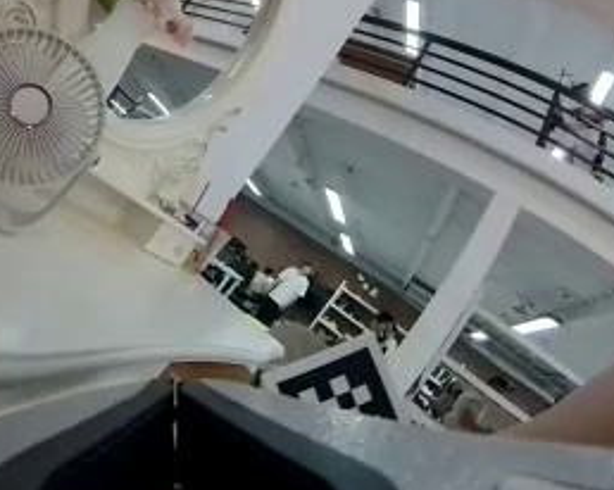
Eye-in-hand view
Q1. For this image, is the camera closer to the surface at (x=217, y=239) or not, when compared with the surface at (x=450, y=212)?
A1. yep

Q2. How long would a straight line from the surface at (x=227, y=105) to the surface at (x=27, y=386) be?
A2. approx. 77.4 centimetres

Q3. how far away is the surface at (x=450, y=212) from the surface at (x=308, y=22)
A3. approx. 321.7 centimetres

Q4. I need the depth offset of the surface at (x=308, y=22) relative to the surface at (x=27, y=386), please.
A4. approx. 75.4 centimetres

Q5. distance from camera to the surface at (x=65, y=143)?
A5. approx. 25.7 centimetres

